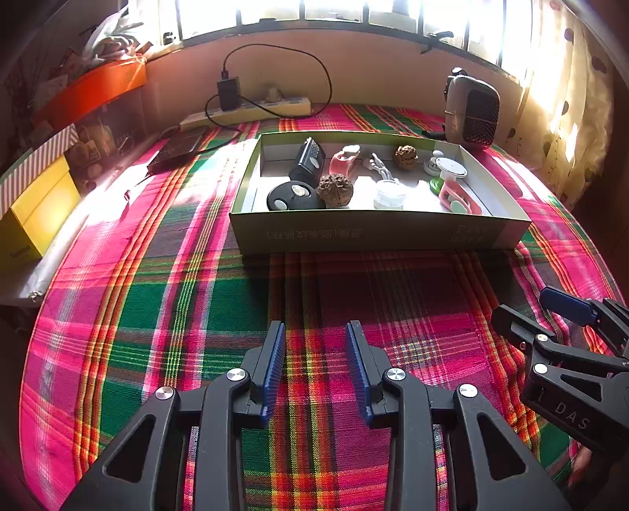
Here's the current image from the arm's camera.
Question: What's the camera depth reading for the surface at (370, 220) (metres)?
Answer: 0.143 meters

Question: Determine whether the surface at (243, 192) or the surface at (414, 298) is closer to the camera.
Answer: the surface at (414, 298)

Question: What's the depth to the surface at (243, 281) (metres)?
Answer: 0.151 meters

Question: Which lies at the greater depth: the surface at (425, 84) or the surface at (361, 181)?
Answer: the surface at (425, 84)

